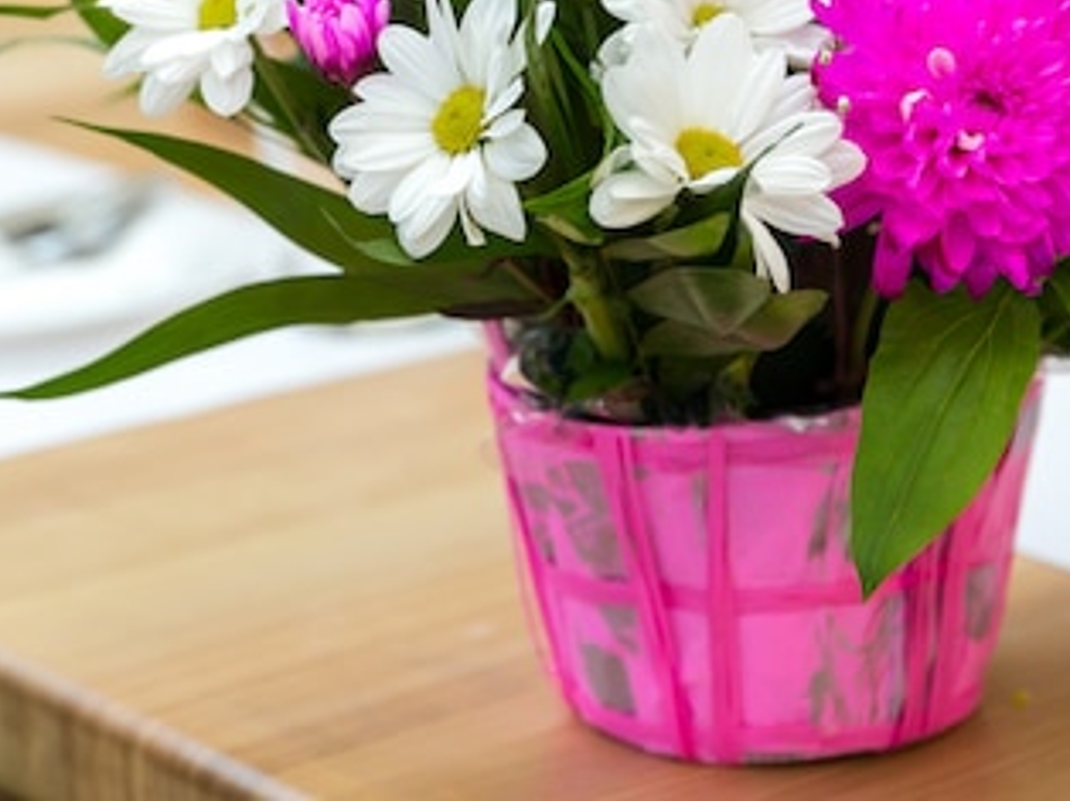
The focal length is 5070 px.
Tell me the distance from the viewpoint to the blurred plate at (56,291). (Unit: meters) Number only. 1.96
how far the pink wicker basket at (744,587) from the point at (110,530)
(Unit: meters) Number only. 0.29
What's the z-distance of the pink wicker basket at (744,587) from the camera? (Unit: meters) Number only. 1.53
How far away does the point at (110,530) sit from the point where this was shot? (Unit: meters) Number only. 1.73
